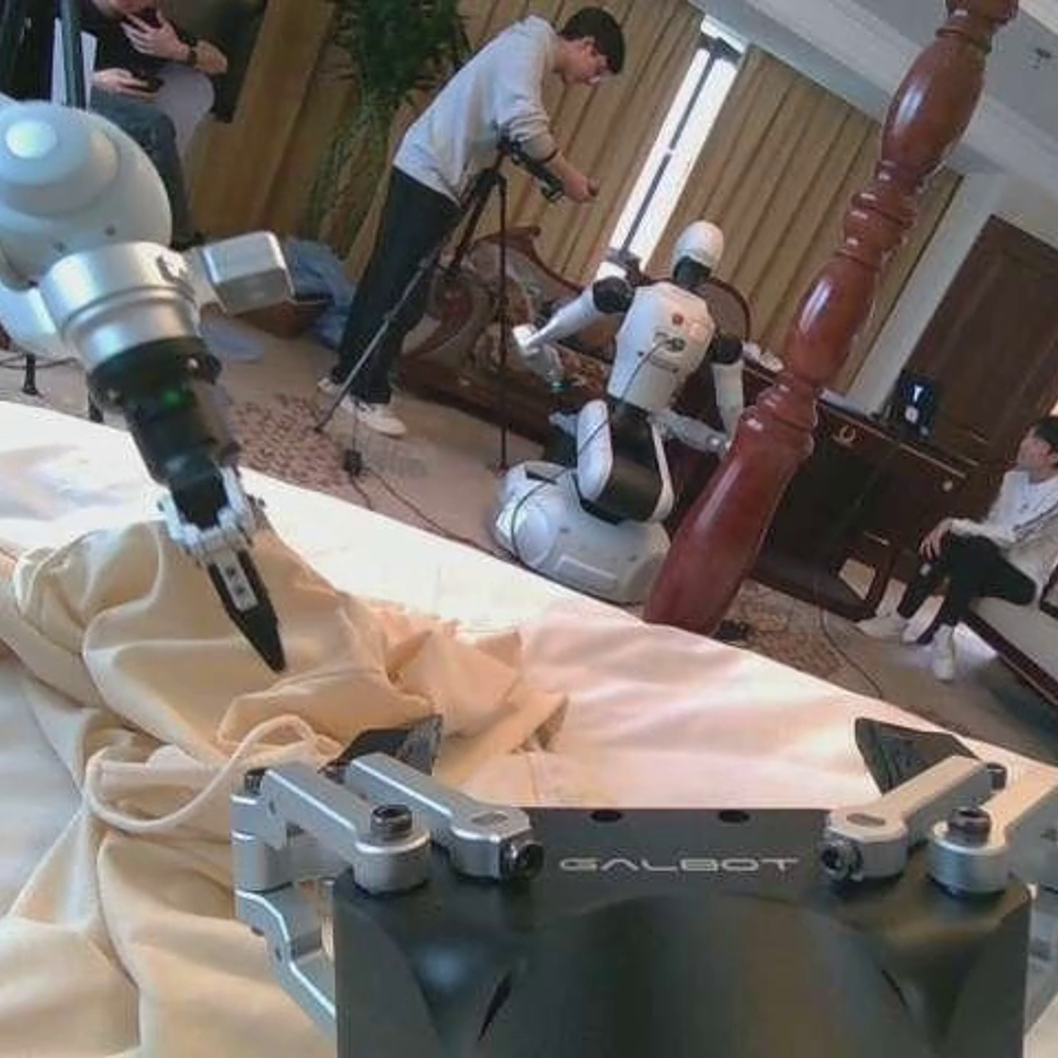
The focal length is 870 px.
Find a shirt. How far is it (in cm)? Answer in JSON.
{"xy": [1030, 516], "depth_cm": 363.7}
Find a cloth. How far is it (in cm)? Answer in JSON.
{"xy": [155, 699], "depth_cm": 40.3}
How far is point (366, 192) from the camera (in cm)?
446.9
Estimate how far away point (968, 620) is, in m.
3.76
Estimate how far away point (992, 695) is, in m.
3.69
